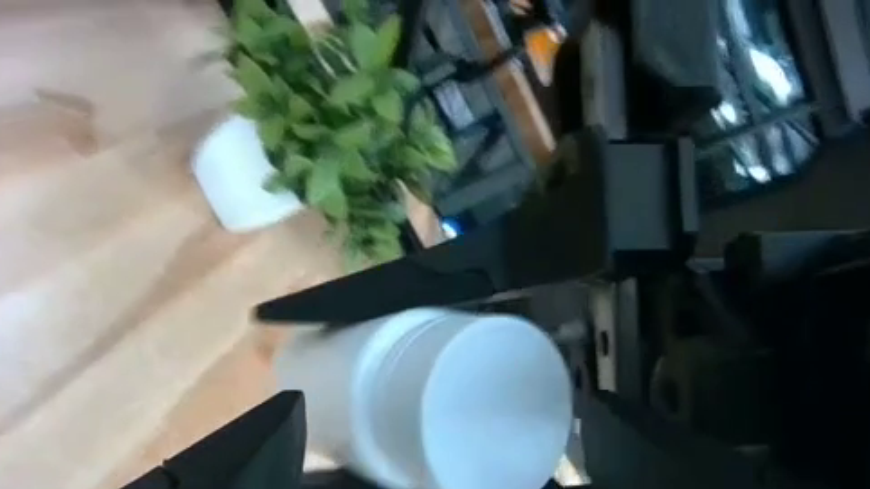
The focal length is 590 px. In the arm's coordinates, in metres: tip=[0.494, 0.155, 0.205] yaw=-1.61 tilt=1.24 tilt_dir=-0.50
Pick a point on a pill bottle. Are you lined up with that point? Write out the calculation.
Pill bottle: pixel (434, 406)
Going straight down, the gripper lands at: (457, 420)
Error right in the picture ≈ -0.006 m
Error up in the picture ≈ 0.000 m
Picture right, in the arm's axes = (cos(yaw), sin(yaw)) = (cos(-1.61), sin(-1.61)) = (-0.039, -0.999)
Picture up, in the arm's axes = (-sin(yaw), cos(yaw)) = (0.999, -0.039)
Move = error right · picture right + error up · picture up = -0.006 · (-0.039, -0.999) + 0.000 · (0.999, -0.039) = (0.000, 0.006) m
New position = tip + move = (0.494, 0.155) + (0.000, 0.006) = (0.494, 0.161) m
Distance to move = √(0.000² + 0.006²) = 0.006 m
Lined up (within 0.02 m)? 0.006 < 0.02, so yes
